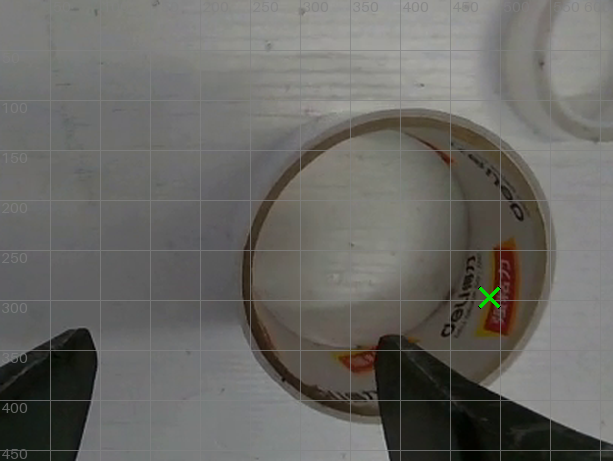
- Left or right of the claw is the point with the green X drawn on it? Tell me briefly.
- Hmm, right.
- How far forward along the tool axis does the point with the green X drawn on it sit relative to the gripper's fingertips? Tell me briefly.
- 2.7cm in the pointing direction.
